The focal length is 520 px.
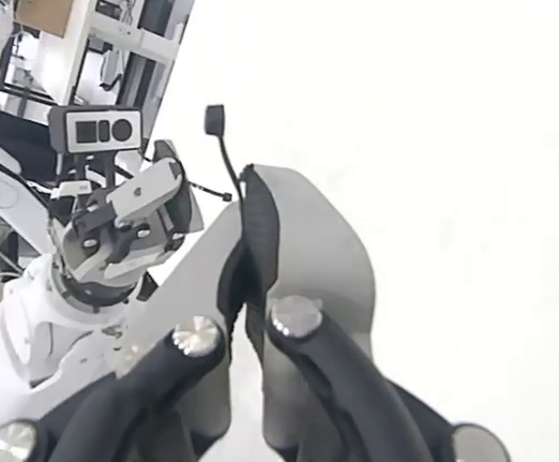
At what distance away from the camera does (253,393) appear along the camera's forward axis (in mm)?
409

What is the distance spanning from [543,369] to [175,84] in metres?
0.564

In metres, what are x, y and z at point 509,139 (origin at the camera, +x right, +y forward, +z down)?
(0.127, 0.271, -0.051)

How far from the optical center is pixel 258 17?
508mm

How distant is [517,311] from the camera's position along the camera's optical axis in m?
0.252

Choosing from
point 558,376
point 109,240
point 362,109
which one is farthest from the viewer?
point 362,109

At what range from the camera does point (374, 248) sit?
0.333 metres

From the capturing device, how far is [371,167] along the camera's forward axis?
34.8 cm

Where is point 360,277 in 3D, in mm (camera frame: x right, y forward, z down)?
(17, 99, 9)

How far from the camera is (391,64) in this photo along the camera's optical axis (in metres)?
0.349

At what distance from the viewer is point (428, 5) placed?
33.1 centimetres

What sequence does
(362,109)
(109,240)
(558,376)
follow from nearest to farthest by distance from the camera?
(558,376) → (109,240) → (362,109)

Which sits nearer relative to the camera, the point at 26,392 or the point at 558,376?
the point at 558,376

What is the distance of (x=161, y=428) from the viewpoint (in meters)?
0.077

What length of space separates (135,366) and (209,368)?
0.012 meters

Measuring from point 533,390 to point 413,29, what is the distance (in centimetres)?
24.0

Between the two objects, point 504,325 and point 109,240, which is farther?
point 109,240

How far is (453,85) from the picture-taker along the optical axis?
305 mm

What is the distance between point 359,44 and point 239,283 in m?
0.321

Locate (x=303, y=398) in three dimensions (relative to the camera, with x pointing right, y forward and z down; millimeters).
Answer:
(4, 84, 28)

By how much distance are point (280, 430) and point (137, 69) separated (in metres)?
2.322

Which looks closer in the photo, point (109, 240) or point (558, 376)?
point (558, 376)

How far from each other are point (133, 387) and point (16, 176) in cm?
200.0
